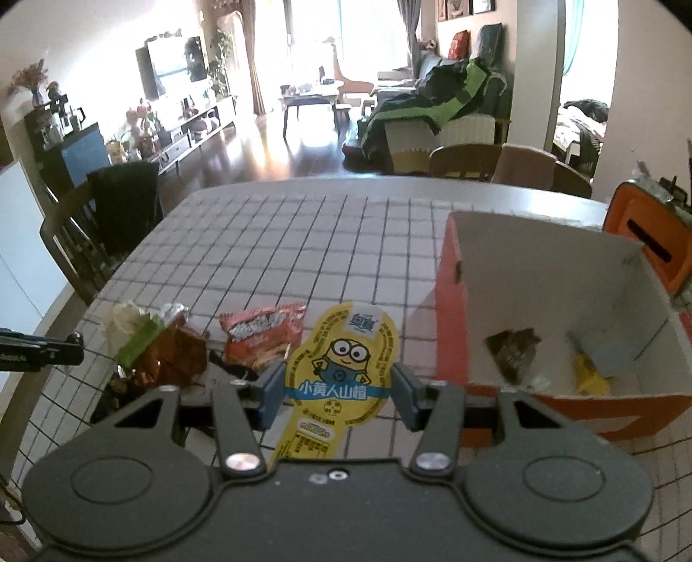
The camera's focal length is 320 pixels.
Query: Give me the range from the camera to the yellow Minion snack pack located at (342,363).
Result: 0.131 m
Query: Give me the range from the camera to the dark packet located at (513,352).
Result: 0.281 m
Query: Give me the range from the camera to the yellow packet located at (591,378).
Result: 0.245 m
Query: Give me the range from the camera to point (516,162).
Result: 0.680 m
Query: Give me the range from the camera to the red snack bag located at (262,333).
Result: 0.319 m
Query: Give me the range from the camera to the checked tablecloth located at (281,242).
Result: 0.483 m
